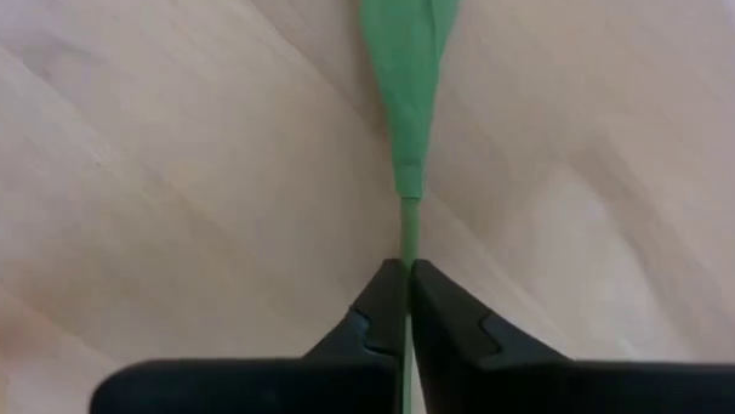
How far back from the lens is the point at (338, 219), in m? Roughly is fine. Around 0.10 metres
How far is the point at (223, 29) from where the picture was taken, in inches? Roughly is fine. Around 3 inches
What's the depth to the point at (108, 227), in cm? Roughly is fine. Around 9 centimetres
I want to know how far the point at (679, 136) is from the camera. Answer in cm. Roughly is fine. Around 11 centimetres
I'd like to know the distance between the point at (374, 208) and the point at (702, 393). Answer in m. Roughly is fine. Around 0.07 metres
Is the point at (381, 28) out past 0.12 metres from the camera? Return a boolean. False
